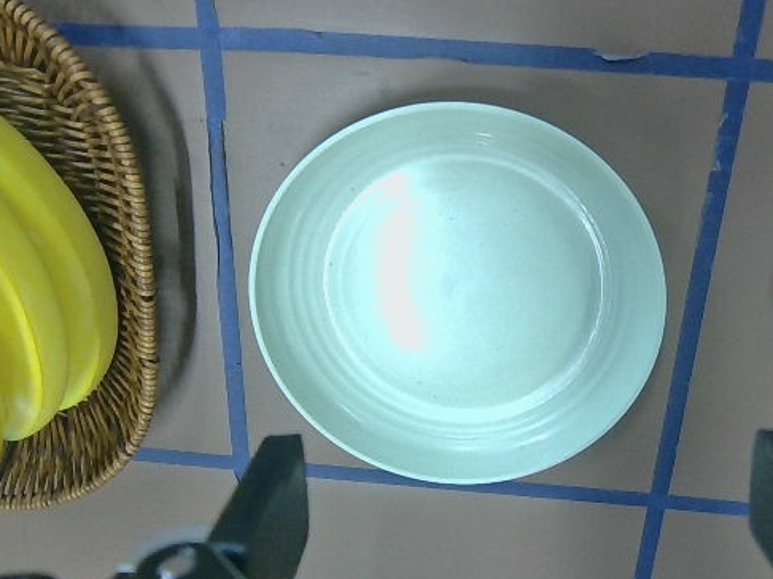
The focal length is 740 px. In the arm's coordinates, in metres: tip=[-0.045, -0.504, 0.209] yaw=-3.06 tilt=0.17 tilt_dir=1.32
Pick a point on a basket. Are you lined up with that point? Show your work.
Basket: pixel (13, 61)
Where the gripper would land: (531, 198)
Offset right in the picture: about -0.235 m
Offset up in the picture: about 0.064 m
Picture right, in the arm's axes = (cos(yaw), sin(yaw)) = (cos(-3.06), sin(-3.06)) = (-0.997, -0.082)
Picture up, in the arm's axes = (-sin(yaw), cos(yaw)) = (0.082, -0.997)
Move = offset right * picture right + offset up * picture up = -0.235 * (-0.997, -0.082) + 0.064 * (0.082, -0.997) = (0.240, -0.045) m
New position = tip + move = (-0.045, -0.504) + (0.240, -0.045) = (0.195, -0.549) m
Distance to move = sqrt(0.240^2 + (-0.045)^2) = 0.244 m
Lined up (within 0.02 m)? 0.244 >= 0.02, so no
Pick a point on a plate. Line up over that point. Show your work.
Plate: pixel (458, 288)
Where the gripper would land: (531, 198)
Offset right in the picture: about -0.035 m
Offset up in the picture: about -0.046 m
Picture right, in the arm's axes = (cos(yaw), sin(yaw)) = (cos(-3.06), sin(-3.06)) = (-0.997, -0.082)
Picture up, in the arm's axes = (-sin(yaw), cos(yaw)) = (0.082, -0.997)
Move = offset right * picture right + offset up * picture up = -0.035 * (-0.997, -0.082) + (-0.046) * (0.082, -0.997) = (0.031, 0.049) m
New position = tip + move = (-0.045, -0.504) + (0.031, 0.049) = (-0.014, -0.455) m
Distance to move = sqrt(0.031^2 + 0.049^2) = 0.058 m
Already lined up (within 0.02 m)? 0.058 >= 0.02, so no
